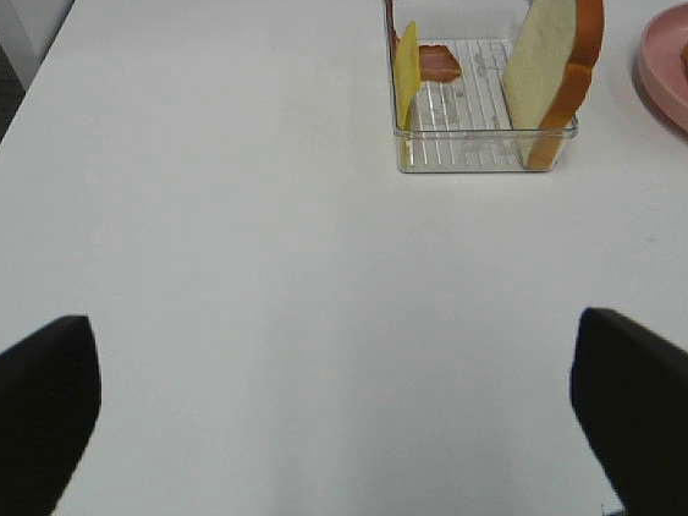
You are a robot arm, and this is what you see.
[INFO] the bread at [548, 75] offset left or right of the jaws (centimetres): right: 15.8
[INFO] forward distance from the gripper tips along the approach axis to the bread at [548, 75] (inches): 13.2
